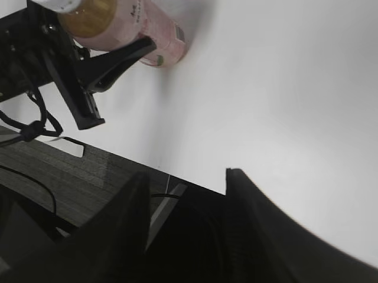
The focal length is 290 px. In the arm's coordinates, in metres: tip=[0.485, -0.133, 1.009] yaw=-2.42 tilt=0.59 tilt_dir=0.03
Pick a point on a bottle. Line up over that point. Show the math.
Bottle: at (142, 29)
Spot straight below the gripper: (278, 140)
Gap right in the picture ≈ -0.100 m
Gap up in the picture ≈ 0.107 m
Picture right, in the arm's axes = (cos(yaw), sin(yaw)) = (cos(-2.42), sin(-2.42)) = (-0.751, -0.661)
Picture up, in the arm's axes = (-sin(yaw), cos(yaw)) = (0.661, -0.751)
Move = gap right · picture right + gap up · picture up = -0.100 · (-0.751, -0.661) + 0.107 · (0.661, -0.751) = (0.146, -0.014) m
Target = tip + move = (0.485, -0.133) + (0.146, -0.014) = (0.631, -0.147) m
Distance to move = √(0.146² + (-0.014)²) = 0.147 m
Lined up already (within 0.02 m)? 0.147 ≥ 0.02, so no
